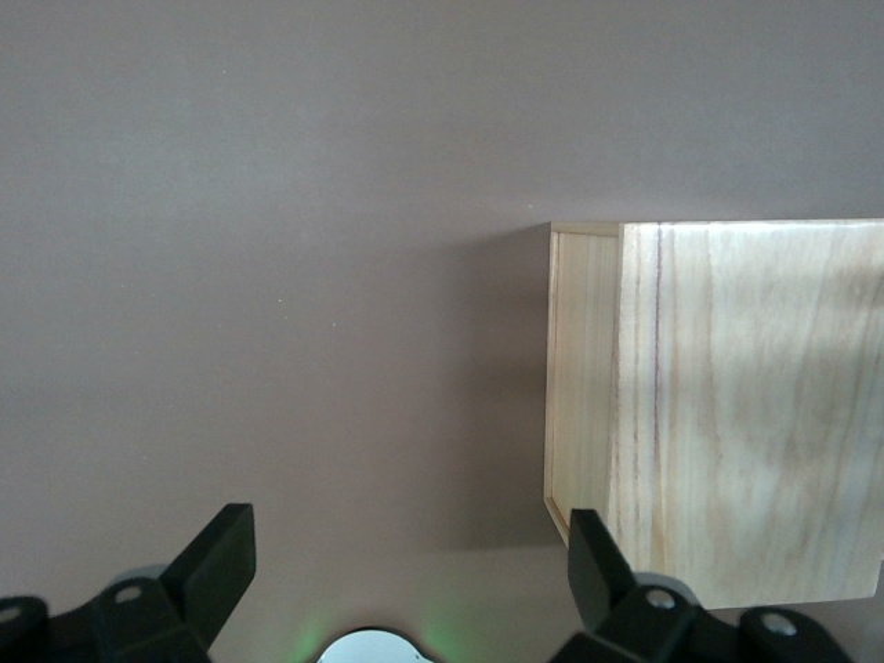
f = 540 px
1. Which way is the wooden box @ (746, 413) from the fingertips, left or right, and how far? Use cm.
26 cm to the right
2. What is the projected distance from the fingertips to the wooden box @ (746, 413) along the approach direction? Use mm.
274 mm
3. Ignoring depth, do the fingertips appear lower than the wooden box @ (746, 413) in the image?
yes
